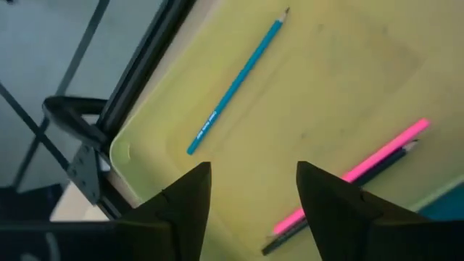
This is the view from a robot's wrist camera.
<question>Answer false or true: in the wrist camera view, the gripper is to the right of the pink pencil located at (384, 155).</question>
<answer>false</answer>
<question>If the pink pencil located at (384, 155) were slid sideways to the farther side edge of the photo, which edge would it reach, left or right?</question>
<answer>left</answer>
<question>If the photo is cropped starting at the lower edge, would the pink pencil located at (384, 155) be removed before the blue pencil located at (235, 80)?</question>
<answer>yes</answer>
